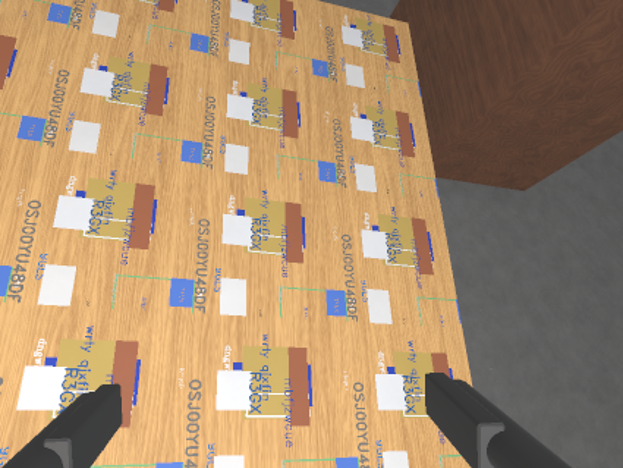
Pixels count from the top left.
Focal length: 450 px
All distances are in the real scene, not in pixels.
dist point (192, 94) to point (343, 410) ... 16 inches
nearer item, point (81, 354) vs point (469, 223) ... point (81, 354)
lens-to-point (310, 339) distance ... 19 inches
